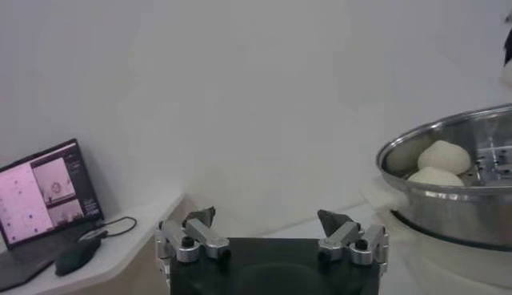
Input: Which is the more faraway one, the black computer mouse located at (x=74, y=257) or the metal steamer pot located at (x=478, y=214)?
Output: The black computer mouse.
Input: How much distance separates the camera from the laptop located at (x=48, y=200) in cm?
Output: 78.9 cm.
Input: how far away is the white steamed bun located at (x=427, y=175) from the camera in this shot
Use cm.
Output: 38.5 cm.
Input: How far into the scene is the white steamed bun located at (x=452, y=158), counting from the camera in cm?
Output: 44.0 cm.
